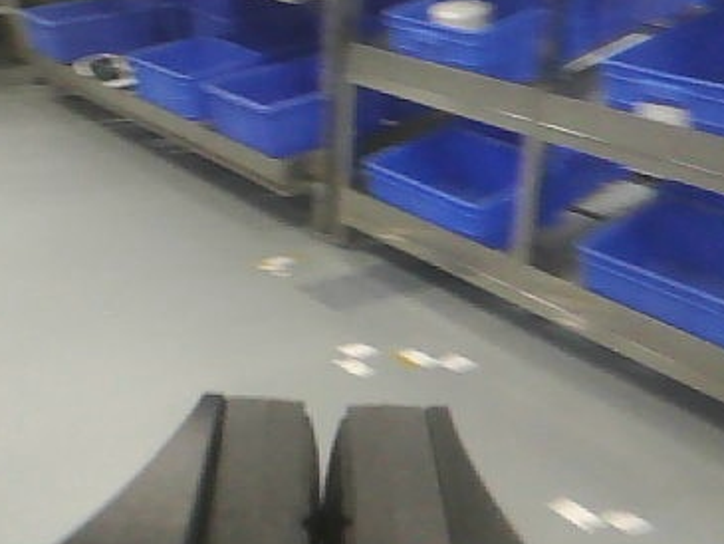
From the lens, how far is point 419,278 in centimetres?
250.3

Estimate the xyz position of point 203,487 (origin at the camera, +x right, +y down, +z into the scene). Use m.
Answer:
(-0.016, 0.021, 0.097)

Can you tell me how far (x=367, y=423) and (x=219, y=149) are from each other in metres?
2.765

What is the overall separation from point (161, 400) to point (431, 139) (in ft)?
3.626

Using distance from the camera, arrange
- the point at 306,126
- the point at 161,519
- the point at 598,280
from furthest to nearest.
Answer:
the point at 306,126 > the point at 598,280 > the point at 161,519

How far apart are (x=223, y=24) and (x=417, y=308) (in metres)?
1.482

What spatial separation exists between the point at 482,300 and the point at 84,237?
106.8cm

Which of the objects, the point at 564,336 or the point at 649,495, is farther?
the point at 564,336

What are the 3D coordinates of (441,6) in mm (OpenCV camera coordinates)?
(191, -639, 2358)

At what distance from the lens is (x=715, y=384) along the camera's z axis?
6.416 ft

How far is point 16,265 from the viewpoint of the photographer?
7.891 ft

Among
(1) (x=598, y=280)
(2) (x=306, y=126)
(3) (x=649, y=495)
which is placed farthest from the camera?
(2) (x=306, y=126)

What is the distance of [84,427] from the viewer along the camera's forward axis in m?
1.783

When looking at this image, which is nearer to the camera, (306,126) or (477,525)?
(477,525)

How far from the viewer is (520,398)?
2.013 metres

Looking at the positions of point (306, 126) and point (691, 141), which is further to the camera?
point (306, 126)

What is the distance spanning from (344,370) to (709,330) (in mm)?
722

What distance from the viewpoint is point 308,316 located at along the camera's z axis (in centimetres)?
226.9

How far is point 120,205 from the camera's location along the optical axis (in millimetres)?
2839

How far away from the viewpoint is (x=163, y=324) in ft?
7.120

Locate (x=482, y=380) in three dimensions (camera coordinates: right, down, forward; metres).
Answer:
(0.251, 0.225, 2.069)

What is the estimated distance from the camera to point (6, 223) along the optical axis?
2646 millimetres

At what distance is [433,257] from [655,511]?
2.914 ft
